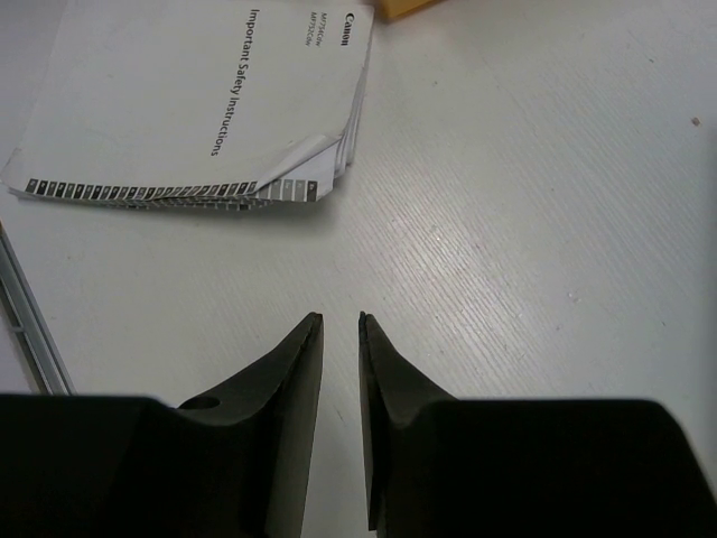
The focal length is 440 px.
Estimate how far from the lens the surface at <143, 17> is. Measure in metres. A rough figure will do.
0.36 m

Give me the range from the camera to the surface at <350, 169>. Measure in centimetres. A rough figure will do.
32 cm

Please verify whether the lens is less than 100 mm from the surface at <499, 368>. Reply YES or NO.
NO

